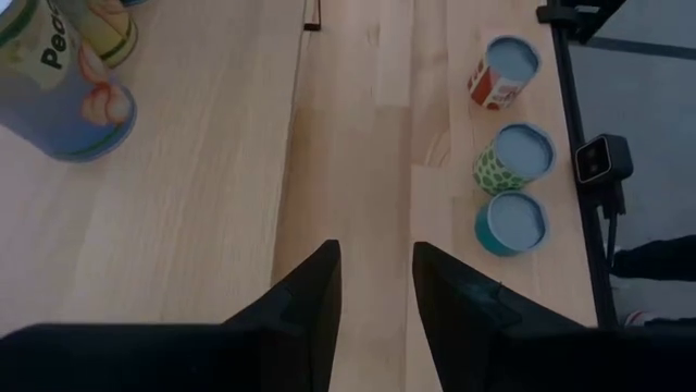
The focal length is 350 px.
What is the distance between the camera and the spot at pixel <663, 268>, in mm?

around 1008mm

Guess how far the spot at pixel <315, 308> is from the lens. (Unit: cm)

around 6.5cm

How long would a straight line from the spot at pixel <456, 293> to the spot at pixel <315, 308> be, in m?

around 0.031m

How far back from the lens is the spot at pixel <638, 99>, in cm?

around 148.2cm

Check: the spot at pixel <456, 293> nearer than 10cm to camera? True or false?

true

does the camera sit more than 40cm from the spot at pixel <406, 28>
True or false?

true

